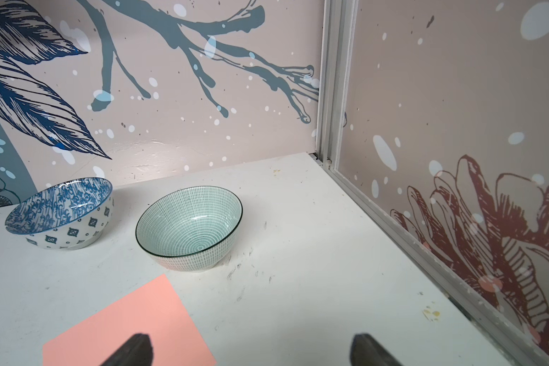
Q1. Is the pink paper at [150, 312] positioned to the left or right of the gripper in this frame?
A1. left

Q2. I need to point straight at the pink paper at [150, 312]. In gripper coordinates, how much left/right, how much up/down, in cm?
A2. left 10.1 cm; down 10.6 cm

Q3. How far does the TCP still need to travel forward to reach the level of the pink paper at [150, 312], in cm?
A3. 10.8 cm

